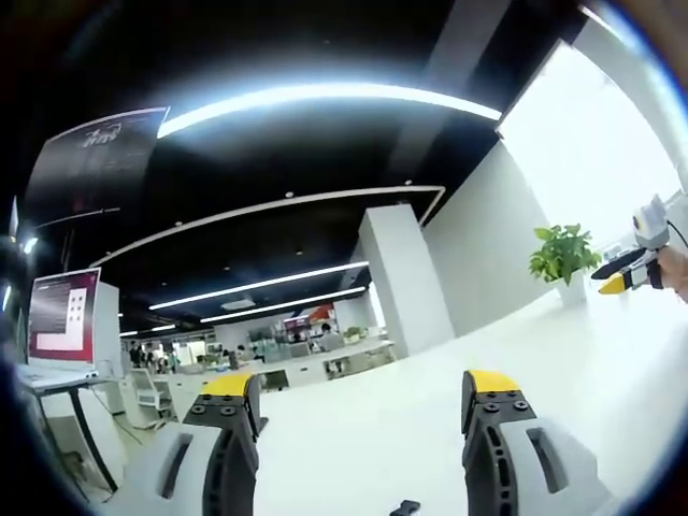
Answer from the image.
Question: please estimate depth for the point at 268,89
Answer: 1173 mm

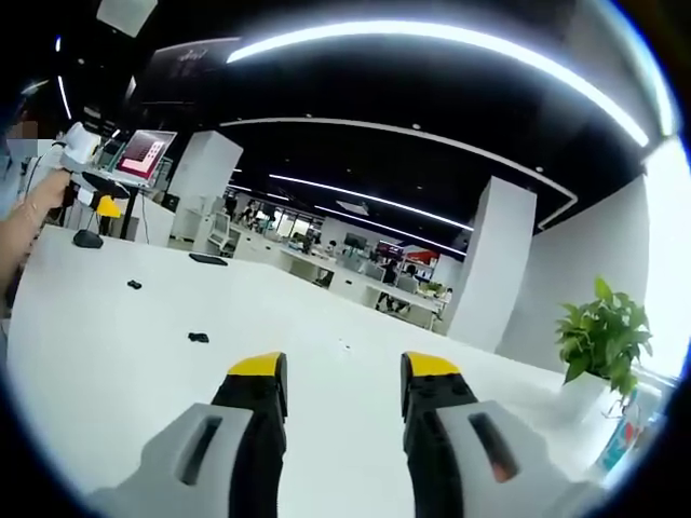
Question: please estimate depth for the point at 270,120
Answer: 2871 mm

